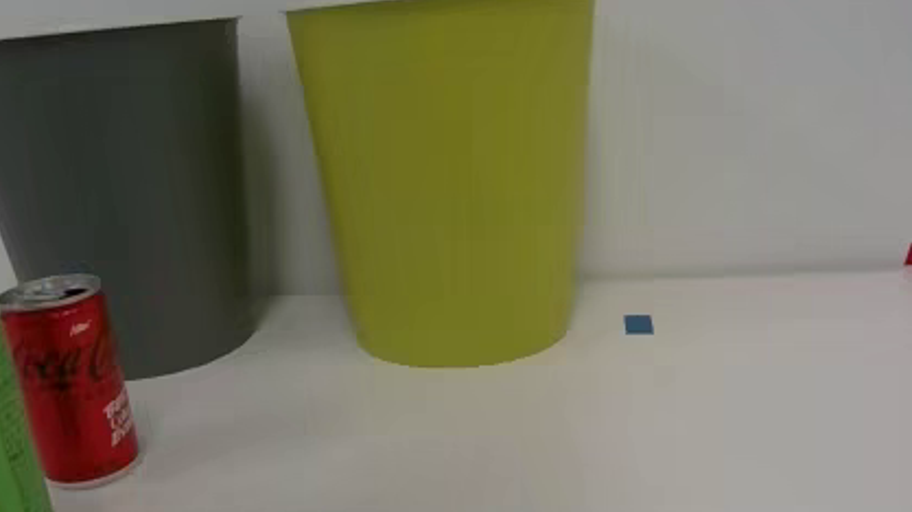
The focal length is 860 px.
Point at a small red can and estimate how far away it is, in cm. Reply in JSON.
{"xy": [64, 353], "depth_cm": 42.8}
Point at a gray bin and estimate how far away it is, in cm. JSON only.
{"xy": [141, 163], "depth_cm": 53.8}
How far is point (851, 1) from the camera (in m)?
0.61
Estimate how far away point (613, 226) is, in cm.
69.9
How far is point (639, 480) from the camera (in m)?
0.42
